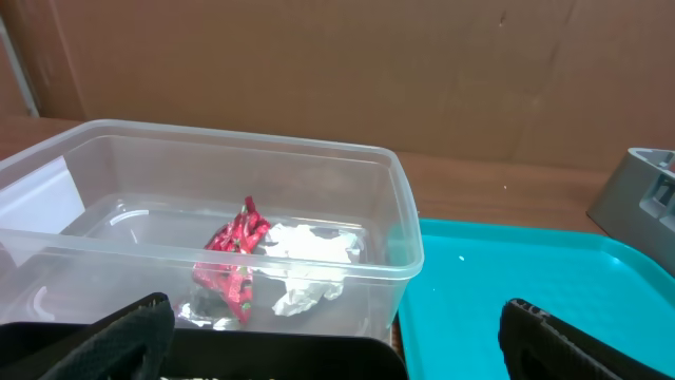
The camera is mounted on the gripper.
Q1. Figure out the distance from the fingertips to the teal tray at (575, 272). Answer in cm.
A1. 38.6

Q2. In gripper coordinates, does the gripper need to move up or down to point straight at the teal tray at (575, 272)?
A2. down

